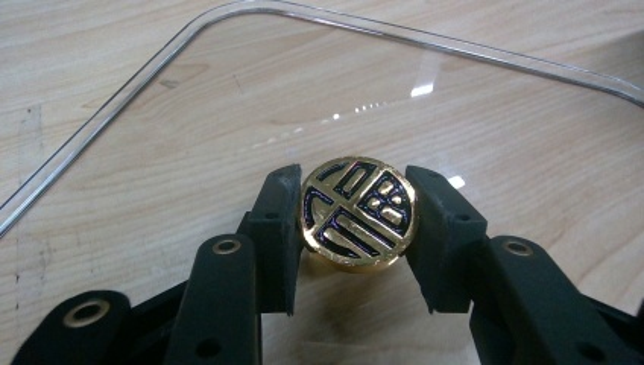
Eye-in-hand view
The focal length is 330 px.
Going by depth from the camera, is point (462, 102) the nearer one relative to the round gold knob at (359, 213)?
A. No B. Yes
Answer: A
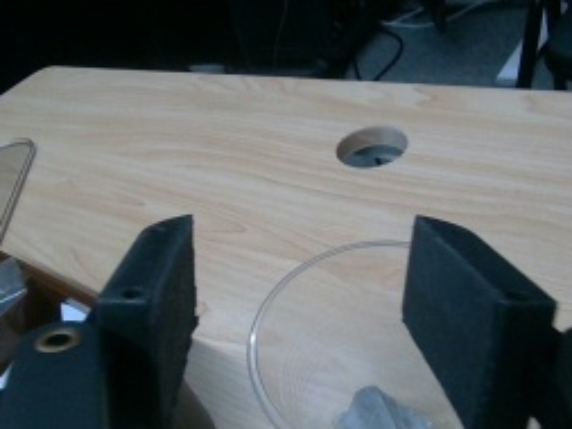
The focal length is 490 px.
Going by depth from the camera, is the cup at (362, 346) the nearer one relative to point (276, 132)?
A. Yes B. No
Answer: A
